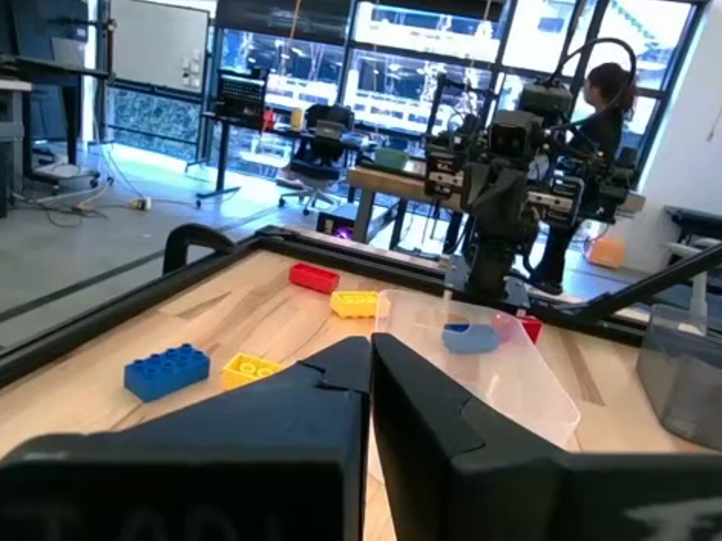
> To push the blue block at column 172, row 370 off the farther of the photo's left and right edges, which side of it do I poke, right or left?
left
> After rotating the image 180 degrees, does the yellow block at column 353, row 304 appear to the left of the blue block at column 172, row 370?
yes
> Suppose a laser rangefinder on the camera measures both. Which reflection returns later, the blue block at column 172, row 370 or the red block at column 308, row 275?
the red block
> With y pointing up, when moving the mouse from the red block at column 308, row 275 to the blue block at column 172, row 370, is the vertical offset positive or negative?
negative
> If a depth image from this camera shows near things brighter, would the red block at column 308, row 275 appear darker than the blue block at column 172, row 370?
yes
